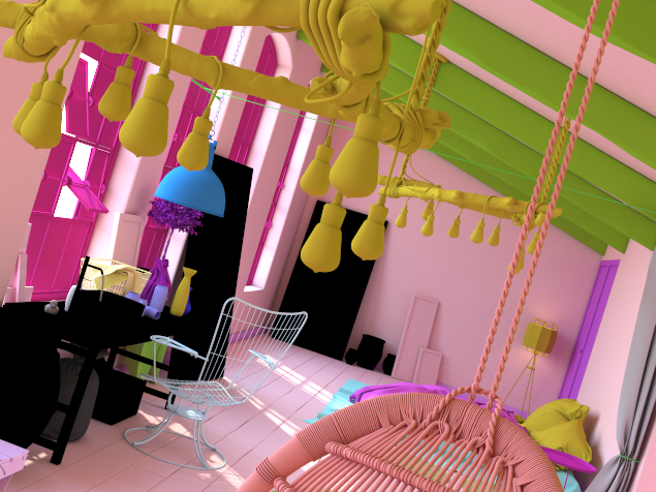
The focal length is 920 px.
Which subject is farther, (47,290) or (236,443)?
(236,443)

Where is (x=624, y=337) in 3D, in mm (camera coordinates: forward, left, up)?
(10067, -3225, -993)

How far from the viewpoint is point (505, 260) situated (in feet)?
45.2

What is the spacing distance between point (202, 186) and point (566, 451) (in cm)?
502

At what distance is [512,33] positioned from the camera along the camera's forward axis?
618cm

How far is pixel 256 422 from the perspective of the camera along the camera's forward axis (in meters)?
8.19

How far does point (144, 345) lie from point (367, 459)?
638cm

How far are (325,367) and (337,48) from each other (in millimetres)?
11046

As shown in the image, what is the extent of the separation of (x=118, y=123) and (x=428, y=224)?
104 inches

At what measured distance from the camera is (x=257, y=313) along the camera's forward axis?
13.3 m

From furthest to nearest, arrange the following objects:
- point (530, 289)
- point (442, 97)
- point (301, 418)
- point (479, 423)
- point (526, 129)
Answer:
point (530, 289) → point (442, 97) → point (301, 418) → point (526, 129) → point (479, 423)

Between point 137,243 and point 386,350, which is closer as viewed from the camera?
point 137,243

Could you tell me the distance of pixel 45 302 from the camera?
6125mm

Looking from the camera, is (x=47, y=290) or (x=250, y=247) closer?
(x=47, y=290)

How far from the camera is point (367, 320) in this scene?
46.1ft

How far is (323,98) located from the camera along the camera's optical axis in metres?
2.10

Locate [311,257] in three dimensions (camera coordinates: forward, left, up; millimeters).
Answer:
(2282, 41, -29)

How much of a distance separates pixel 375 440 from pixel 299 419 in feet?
23.5

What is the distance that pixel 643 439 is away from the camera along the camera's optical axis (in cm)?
789

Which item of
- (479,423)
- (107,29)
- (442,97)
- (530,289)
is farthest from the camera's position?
(530,289)

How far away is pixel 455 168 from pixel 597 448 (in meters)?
5.43

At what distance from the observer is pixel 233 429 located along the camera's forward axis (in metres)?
7.68

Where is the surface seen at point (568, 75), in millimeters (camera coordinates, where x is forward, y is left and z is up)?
(6148, -1612, 1139)
